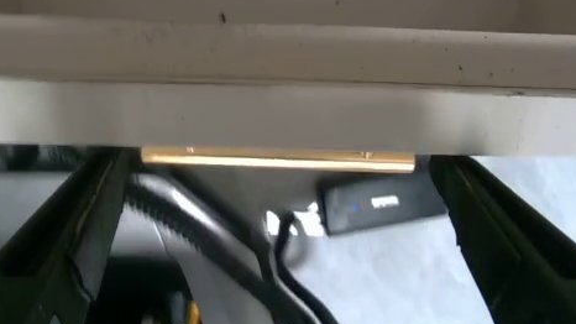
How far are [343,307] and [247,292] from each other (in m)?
0.37

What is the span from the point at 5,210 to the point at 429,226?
657 millimetres

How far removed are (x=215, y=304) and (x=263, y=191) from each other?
0.26 metres

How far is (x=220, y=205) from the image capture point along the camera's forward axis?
0.47 metres

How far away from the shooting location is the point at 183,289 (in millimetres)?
465

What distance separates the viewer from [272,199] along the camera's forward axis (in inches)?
27.71

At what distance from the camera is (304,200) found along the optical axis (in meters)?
0.71

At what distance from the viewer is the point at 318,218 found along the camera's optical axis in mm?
723

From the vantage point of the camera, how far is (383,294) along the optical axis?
0.79 m

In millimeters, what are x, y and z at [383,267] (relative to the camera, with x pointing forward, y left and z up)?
(767, -175, -196)

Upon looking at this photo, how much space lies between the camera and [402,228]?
29.30 inches

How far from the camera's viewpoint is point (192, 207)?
43.9cm

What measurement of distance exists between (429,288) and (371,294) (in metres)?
0.11

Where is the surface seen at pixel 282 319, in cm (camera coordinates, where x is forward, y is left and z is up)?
(49.2, 0.8, -19.2)

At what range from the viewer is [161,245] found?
0.44 metres

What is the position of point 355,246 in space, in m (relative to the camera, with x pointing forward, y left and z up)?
(0.747, -0.119, -0.154)

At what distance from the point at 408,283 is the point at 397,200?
19.6 cm
